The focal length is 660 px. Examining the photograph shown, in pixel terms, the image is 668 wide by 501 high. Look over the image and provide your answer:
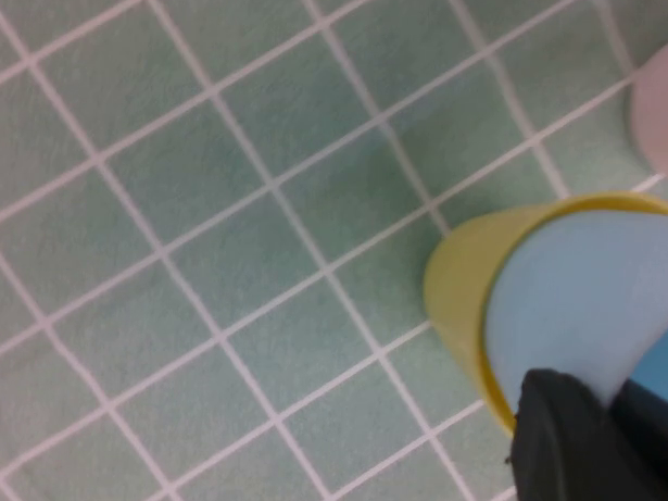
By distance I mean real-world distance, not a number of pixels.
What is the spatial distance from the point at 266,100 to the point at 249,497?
162 mm

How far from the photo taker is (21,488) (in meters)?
0.269

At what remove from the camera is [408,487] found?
0.899ft

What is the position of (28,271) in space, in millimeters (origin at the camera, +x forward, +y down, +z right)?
(265, 8, -121)

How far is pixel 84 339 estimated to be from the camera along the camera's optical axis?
0.265 metres

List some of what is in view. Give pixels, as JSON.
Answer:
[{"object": "blue cup", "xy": [580, 305]}, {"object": "yellow cup", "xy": [459, 285]}]

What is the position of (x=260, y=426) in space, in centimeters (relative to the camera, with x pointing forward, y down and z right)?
(27.0, 7.2, -3.0)

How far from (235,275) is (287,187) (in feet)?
0.137

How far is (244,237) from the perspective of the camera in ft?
0.884

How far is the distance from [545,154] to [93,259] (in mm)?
187

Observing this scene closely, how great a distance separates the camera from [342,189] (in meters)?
0.271

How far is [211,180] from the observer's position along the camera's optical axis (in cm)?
26.7

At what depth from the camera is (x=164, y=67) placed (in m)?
0.262

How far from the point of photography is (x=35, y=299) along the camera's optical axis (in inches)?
10.38

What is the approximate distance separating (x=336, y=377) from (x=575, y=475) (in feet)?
0.638
